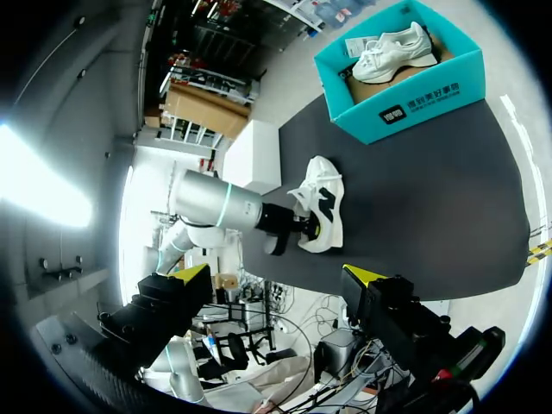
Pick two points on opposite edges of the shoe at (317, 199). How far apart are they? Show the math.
Actual span ≈ 26.3 cm
Endpoints: (310, 161), (328, 249)
Span in pixels = sqrt((328 - 310)^2 + (249 - 161)^2) = 90 px
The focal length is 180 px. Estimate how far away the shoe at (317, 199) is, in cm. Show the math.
Distance = focal length * actual span / span in pixels = 180 * 26.3 / 90 = 52.6 cm
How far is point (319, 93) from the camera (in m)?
1.71
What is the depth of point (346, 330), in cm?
97.9
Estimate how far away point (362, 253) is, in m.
0.43
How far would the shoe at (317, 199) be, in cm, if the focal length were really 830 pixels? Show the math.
Distance = focal length * actual span / span in pixels = 830 * 26.3 / 90 = 242.5 cm
